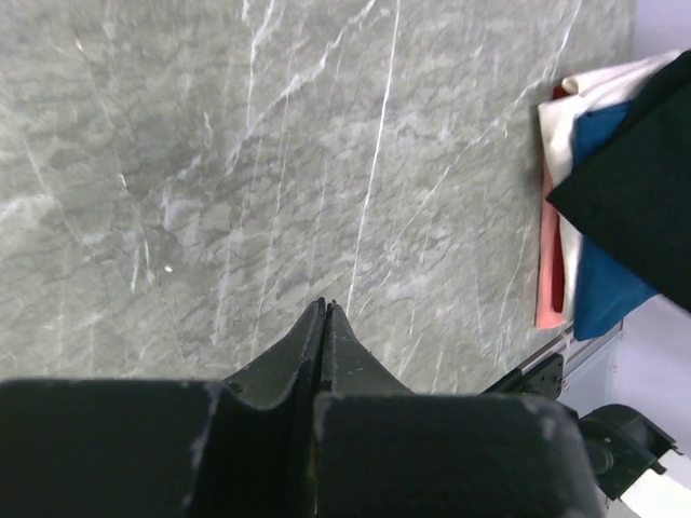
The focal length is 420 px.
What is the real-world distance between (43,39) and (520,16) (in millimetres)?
375

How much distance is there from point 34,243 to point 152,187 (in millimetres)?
64

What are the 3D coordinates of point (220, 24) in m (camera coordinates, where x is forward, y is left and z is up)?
(0.238, 0.070, 0.135)

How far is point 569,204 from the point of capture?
39.2 centimetres

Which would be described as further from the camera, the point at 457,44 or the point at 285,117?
the point at 457,44

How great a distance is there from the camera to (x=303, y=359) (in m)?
0.09

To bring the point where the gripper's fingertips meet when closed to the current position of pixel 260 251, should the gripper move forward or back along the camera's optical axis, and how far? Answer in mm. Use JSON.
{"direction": "forward", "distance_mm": 134}

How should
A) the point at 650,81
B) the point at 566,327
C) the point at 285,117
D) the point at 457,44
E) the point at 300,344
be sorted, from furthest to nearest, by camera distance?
the point at 566,327
the point at 650,81
the point at 457,44
the point at 285,117
the point at 300,344

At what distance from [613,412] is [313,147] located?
415 mm

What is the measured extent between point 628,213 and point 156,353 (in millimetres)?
403

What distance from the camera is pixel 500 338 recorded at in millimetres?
479

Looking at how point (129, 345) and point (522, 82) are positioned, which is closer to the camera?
point (129, 345)

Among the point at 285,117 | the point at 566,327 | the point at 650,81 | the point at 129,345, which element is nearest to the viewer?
the point at 129,345

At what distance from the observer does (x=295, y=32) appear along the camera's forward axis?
26.4cm

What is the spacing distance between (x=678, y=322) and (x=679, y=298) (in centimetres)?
29.7

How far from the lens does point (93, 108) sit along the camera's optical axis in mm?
212

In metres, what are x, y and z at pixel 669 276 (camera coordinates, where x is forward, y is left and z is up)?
(0.381, -0.298, -0.014)

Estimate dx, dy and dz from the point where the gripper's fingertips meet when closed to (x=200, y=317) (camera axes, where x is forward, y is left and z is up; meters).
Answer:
(0.120, 0.086, -0.018)

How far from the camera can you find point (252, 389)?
0.246 feet

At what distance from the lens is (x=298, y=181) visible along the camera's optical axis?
289 millimetres

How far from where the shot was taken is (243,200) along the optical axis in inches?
10.58

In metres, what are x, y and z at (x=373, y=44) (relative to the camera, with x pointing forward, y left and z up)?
(0.299, -0.021, 0.155)

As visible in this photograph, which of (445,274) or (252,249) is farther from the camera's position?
(445,274)

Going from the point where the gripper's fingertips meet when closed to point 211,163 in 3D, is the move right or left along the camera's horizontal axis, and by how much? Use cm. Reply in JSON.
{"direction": "left", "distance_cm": 7.4}

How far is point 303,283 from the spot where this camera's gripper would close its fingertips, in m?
0.16

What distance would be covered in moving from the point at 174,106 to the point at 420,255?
229mm

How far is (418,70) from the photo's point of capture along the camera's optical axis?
327 mm
